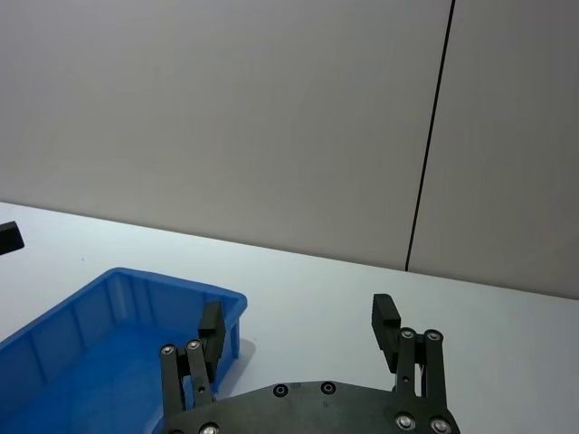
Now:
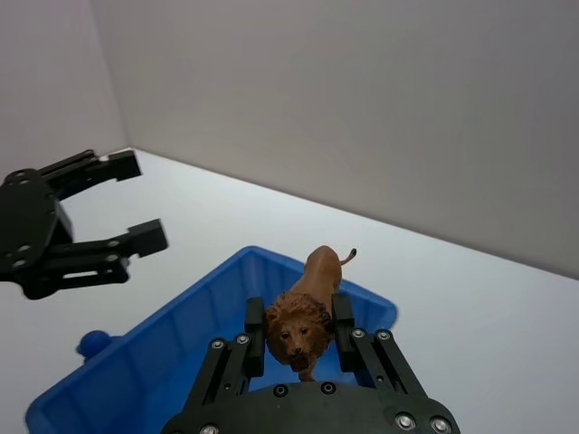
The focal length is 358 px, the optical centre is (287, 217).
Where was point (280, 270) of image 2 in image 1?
[146, 285]
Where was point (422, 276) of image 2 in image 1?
[277, 280]
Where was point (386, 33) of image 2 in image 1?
[228, 86]
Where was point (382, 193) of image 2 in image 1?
[241, 218]
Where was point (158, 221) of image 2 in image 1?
[16, 224]
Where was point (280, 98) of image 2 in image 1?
[142, 139]
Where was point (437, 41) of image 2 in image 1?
[266, 92]
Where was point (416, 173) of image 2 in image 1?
[265, 197]
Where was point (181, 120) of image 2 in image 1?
[38, 163]
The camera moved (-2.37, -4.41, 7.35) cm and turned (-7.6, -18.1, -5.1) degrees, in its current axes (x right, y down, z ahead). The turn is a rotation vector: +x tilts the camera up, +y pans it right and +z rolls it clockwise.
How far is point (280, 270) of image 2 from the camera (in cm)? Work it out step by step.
In image 1: (146, 285)
Lens distortion: small
Without the rotation = (146, 285) rotated by (7.6, 18.1, 5.1) degrees = (264, 227)
Shift in y = 227 - 270 = -43 px
Pixels from centre = 227 - 217 = 10 px
Depth = (focal length * move down - pixels from centre * move ahead) / shift = (358 * (-4.41) - 10 * 7.35) / (-43) = (-1578.78 - 73.5) / (-43) = -1652.28 / (-43) = 38.4 cm
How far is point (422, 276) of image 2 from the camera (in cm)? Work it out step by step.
In image 1: (277, 280)
Lens distortion: small
Without the rotation = (277, 280) rotated by (7.6, 18.1, 5.1) degrees = (389, 237)
Shift in y = 237 - 276 = -39 px
Pixels from centre = 237 - 217 = 20 px
Depth = (focal length * move down - pixels from centre * move ahead) / shift = (358 * (-4.41) - 20 * 7.35) / (-39) = (-1578.78 - 147) / (-39) = -1725.78 / (-39) = 44.3 cm
